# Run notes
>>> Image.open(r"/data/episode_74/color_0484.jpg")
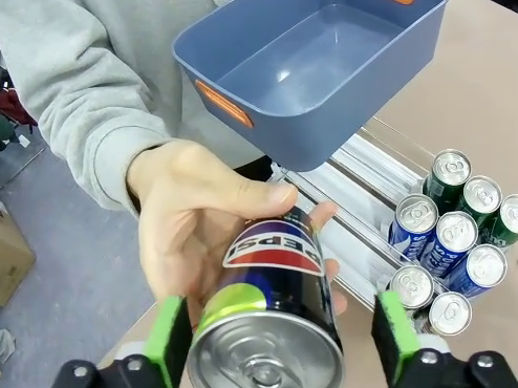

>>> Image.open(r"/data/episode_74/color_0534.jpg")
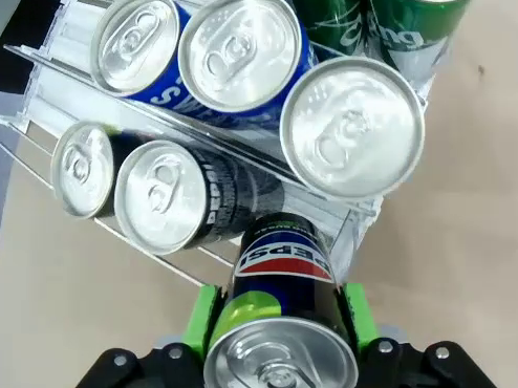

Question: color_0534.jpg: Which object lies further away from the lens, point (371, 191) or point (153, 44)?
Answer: Point (153, 44).

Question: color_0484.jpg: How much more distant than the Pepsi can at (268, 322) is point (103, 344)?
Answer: 54.7 inches.

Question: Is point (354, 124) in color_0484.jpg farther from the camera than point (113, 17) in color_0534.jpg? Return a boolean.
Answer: True

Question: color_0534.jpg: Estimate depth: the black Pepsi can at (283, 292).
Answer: 4.7 inches.

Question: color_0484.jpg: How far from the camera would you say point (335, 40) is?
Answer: 17.9 inches.

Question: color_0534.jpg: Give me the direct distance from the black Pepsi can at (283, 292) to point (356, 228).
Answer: 6.3 inches.

